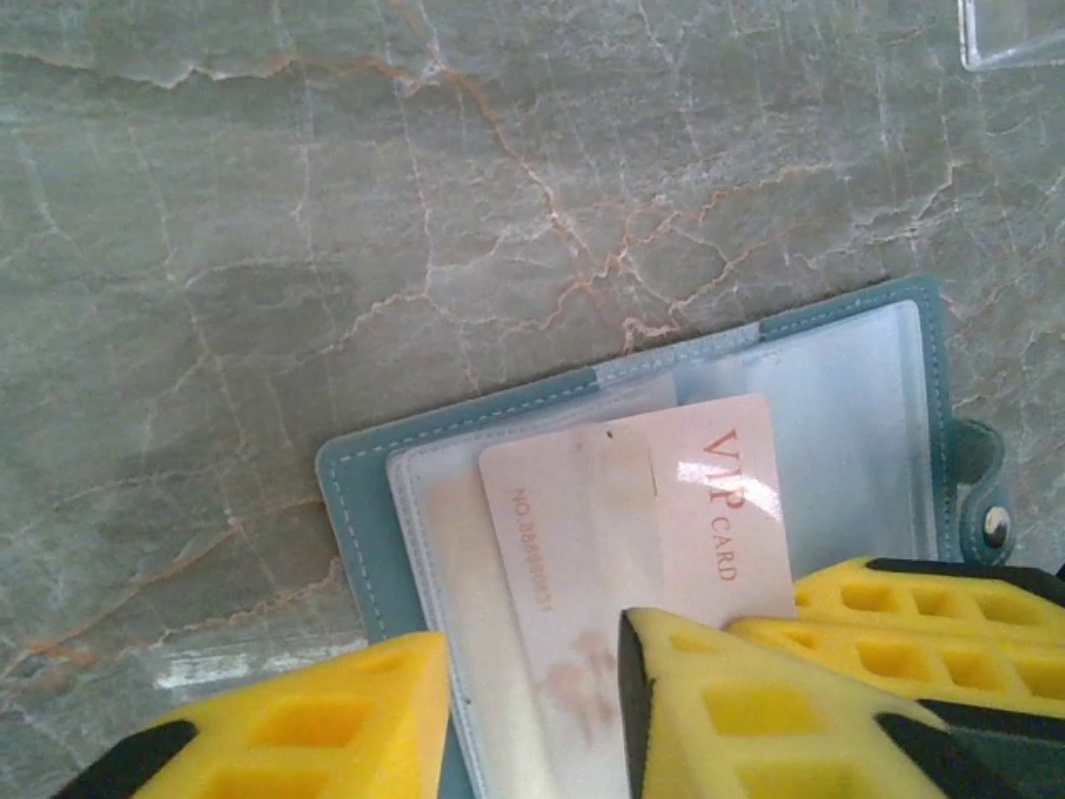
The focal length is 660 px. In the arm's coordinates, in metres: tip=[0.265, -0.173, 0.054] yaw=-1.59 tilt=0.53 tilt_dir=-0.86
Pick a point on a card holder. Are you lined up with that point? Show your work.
Card holder: at (874, 453)
Spot straight below the gripper: (448, 551)
Error right in the image ≈ 0.116 m
Error up in the image ≈ 0.010 m
Image right, in the arm's axes = (cos(yaw), sin(yaw)) = (cos(-1.59), sin(-1.59)) = (-0.019, -1.000)
Image up, in the arm's axes = (-sin(yaw), cos(yaw)) = (1.000, -0.019)
Move = error right × image right + error up × image up = 0.116 × (-0.019, -1.000) + 0.010 × (1.000, -0.019) = (0.008, -0.116) m
Target = tip + move = (0.265, -0.173) + (0.008, -0.116) = (0.273, -0.289) m
Length of the move = √(0.008² + (-0.116)²) = 0.116 m
Lined up (within 0.02 m)? 0.116 ≥ 0.02, so no
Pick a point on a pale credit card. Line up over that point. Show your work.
Pale credit card: at (649, 508)
Spot straight below the gripper: (448, 551)
Error right in the image ≈ 0.036 m
Error up in the image ≈ 0.009 m
Image right, in the arm's axes = (cos(yaw), sin(yaw)) = (cos(-1.59), sin(-1.59)) = (-0.019, -1.000)
Image up, in the arm's axes = (-sin(yaw), cos(yaw)) = (1.000, -0.019)
Move = error right × image right + error up × image up = 0.036 × (-0.019, -1.000) + 0.009 × (1.000, -0.019) = (0.008, -0.036) m
Target = tip + move = (0.265, -0.173) + (0.008, -0.036) = (0.273, -0.209) m
Length of the move = √(0.008² + (-0.036)²) = 0.037 m
Lined up to begin with (within 0.02 m)? 0.037 ≥ 0.02, so no
